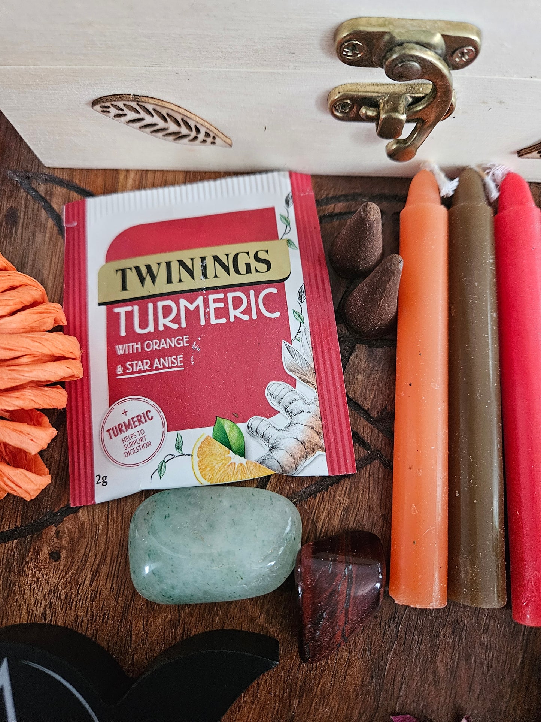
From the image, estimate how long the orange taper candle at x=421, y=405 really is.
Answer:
10.0 cm
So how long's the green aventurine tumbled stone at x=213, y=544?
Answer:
3.8 cm
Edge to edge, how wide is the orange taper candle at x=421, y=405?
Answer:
1.2 cm
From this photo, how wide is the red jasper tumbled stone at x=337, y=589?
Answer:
2.0 cm
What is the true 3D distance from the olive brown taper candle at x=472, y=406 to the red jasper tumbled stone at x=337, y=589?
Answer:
5.0 cm
